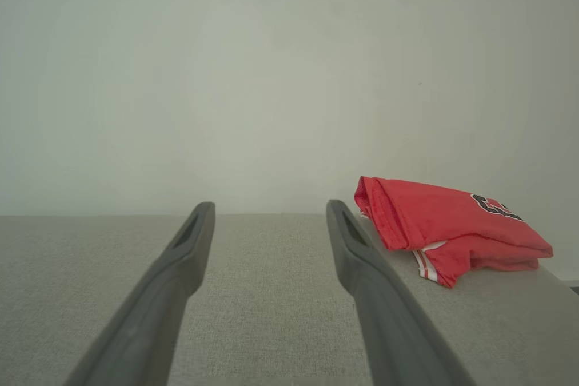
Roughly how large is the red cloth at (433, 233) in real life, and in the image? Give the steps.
True size: about 20.5 cm
Edge pixels: (370, 218), (537, 259)
Size in the image = sqrt((537 - 370)^2 + (259 - 218)^2) = 172 px
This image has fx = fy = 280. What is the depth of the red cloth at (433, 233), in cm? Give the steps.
Depth = focal length * true size / size in the image = 280 * 20.5 / 172 = 33.4 cm
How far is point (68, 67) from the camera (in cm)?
53.4
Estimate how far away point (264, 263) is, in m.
0.337
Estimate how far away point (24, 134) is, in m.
0.583
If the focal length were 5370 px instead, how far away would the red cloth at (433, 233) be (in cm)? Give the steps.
Depth = focal length * true size / size in the image = 5370 * 20.5 / 172 = 640.0 cm
